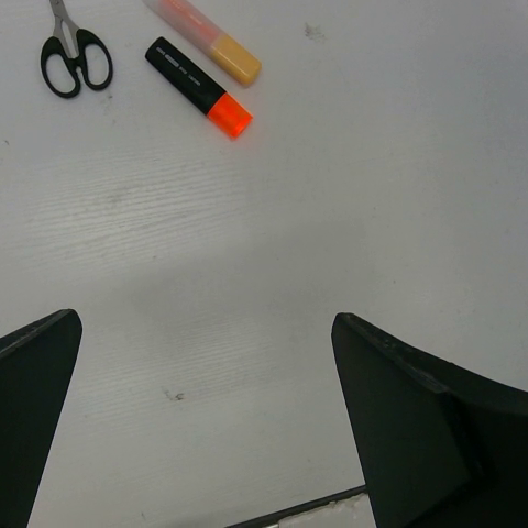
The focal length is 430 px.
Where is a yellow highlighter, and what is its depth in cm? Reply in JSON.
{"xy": [232, 57], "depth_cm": 36.9}
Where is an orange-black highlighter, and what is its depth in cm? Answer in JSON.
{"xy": [196, 85], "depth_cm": 36.7}
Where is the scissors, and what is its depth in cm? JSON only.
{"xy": [56, 44], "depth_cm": 36.0}
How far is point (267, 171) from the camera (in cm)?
39.3
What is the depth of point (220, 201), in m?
0.39
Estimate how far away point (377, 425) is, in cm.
10.8
